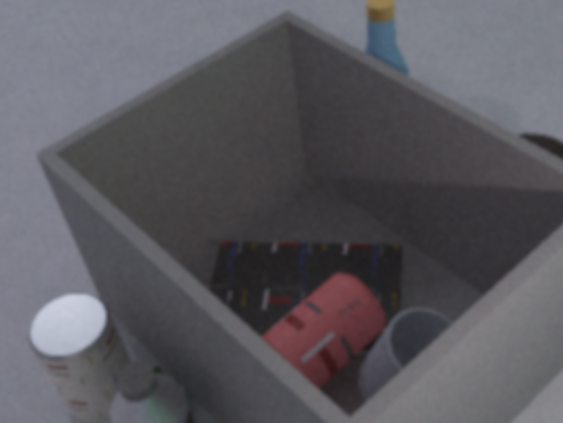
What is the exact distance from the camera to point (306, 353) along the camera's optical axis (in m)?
0.74

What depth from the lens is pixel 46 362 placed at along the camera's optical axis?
0.73 metres

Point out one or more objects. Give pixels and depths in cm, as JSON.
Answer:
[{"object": "can", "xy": [79, 353], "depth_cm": 72.4}, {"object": "jar", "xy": [328, 329], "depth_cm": 74.7}]

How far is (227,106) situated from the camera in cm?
85.6

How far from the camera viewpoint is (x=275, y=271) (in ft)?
2.88

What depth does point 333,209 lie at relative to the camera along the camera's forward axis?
37.54 inches

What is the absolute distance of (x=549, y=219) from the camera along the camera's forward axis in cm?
69.6

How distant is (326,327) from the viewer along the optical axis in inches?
29.41

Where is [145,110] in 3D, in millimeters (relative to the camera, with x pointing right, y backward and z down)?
(-128, -784, -96)

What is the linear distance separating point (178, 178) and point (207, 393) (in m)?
0.23

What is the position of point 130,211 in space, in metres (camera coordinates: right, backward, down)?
(-0.152, -0.840, 0.000)

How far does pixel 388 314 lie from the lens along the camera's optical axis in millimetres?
821
